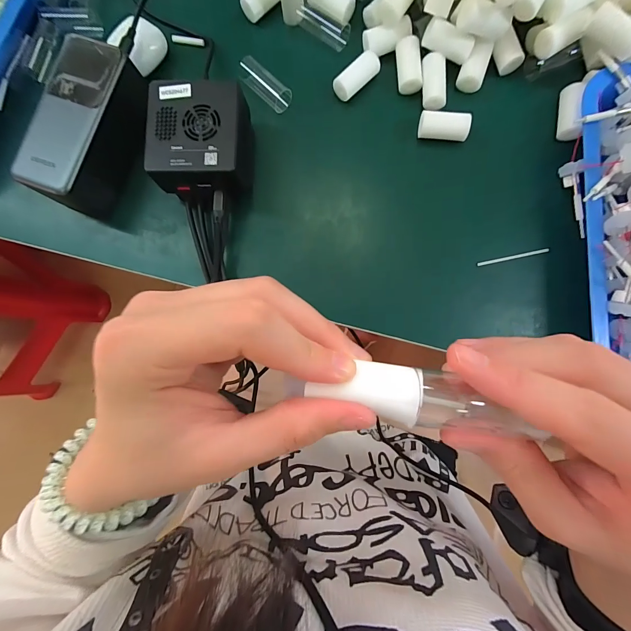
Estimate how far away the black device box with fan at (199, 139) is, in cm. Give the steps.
Edges: (184, 81), (184, 198)
Actual size ≈ 10.0 cm
Size in pixels = 198 − 81 = 117 px
Focal length ≈ 320 px
Distance from the camera = focal length × actual size / size in pixels = 320 × 10.0 / 117 = 27.4 cm
